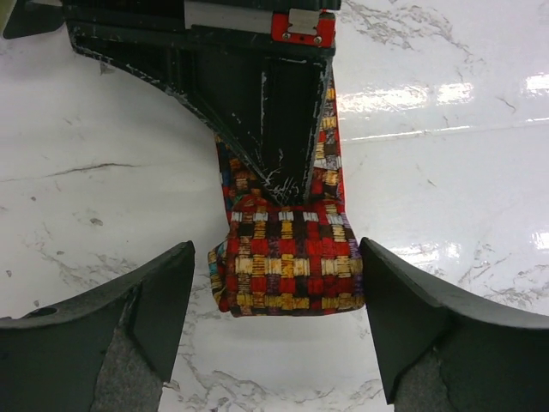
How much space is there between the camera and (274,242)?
0.484 feet

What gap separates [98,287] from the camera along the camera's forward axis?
0.09 m

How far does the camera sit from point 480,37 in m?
0.18

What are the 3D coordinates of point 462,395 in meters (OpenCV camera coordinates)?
(0.038, 0.039, 0.069)

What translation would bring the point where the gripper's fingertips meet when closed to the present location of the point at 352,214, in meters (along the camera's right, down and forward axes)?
(0.043, -0.015, 0.042)

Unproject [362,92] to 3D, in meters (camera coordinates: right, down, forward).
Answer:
(0.046, -0.064, 0.186)

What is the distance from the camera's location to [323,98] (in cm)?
12.9

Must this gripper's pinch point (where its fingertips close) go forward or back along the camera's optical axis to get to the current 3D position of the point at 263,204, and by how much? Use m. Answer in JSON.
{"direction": "forward", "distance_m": 0.020}

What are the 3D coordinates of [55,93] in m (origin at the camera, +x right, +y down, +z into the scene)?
(-0.123, -0.063, 0.183)

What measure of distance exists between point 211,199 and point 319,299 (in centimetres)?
8.5

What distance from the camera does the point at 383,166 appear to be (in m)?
0.19

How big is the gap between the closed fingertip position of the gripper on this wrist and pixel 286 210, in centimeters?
2.3

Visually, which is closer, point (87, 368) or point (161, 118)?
point (87, 368)

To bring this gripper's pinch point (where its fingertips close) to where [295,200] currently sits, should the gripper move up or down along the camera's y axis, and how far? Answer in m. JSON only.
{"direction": "up", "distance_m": 0.022}

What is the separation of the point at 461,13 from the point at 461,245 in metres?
0.13

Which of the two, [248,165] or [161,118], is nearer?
[248,165]

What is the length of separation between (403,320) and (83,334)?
81 mm

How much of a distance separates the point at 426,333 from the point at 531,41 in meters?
0.19

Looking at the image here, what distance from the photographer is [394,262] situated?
0.375 feet

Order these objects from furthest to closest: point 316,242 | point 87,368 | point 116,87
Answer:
point 116,87
point 316,242
point 87,368

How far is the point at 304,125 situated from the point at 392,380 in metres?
0.10

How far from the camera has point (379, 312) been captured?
4.70 inches

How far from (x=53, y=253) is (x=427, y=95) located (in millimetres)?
229

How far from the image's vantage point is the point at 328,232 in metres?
0.15

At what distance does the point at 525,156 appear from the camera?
190mm

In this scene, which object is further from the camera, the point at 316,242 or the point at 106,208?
the point at 106,208

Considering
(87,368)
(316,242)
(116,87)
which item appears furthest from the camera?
(116,87)
